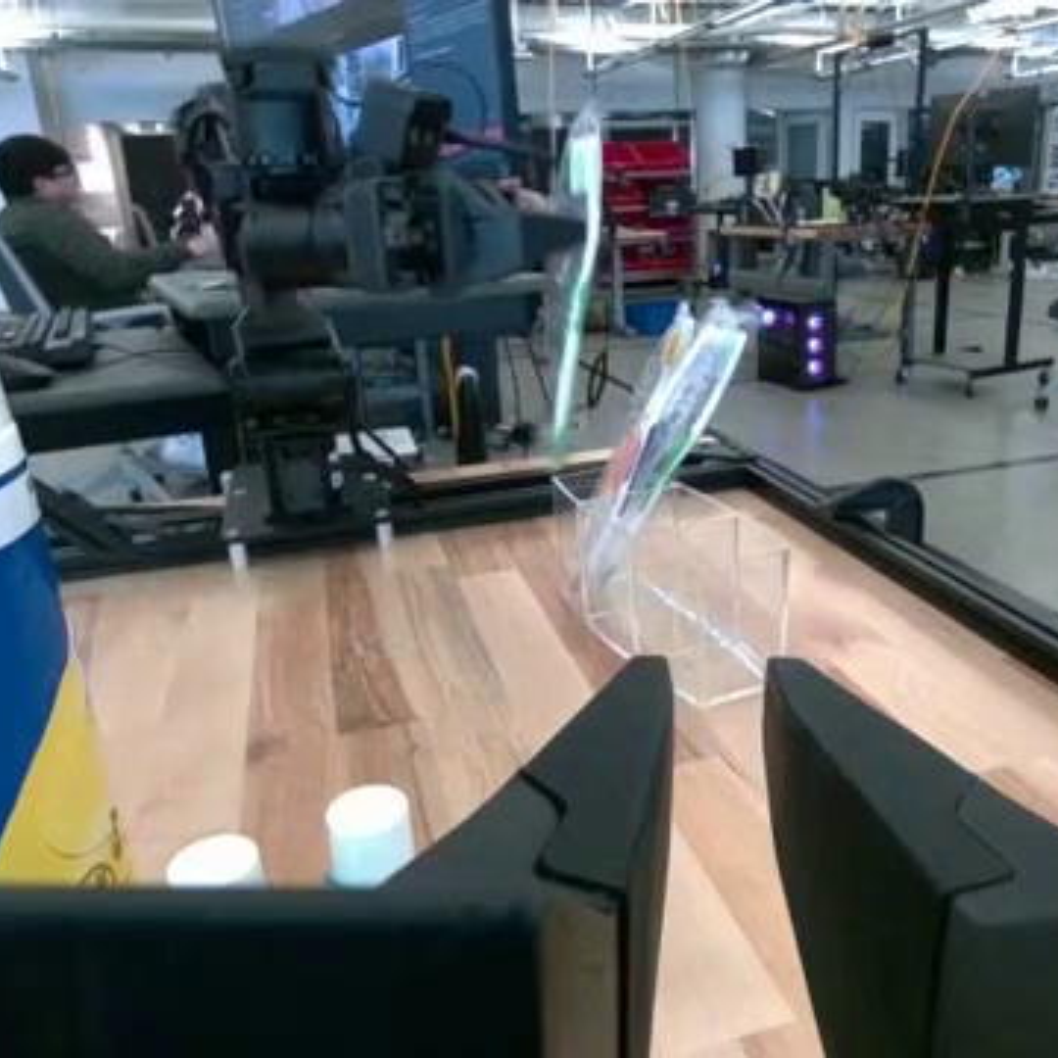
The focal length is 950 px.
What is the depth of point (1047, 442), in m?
4.085
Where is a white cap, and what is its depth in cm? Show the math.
Position in the image: (368, 812)
Edge pixels: (331, 838), (410, 833)
Size in pixels = √((410 - 331)² + (838 - 833)²) = 79 px
True size ≈ 2.1 cm
Depth = focal length · true size / size in pixels = 950 · 2.1 / 79 = 25.3 cm
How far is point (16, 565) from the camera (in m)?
0.274
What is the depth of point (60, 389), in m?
1.085
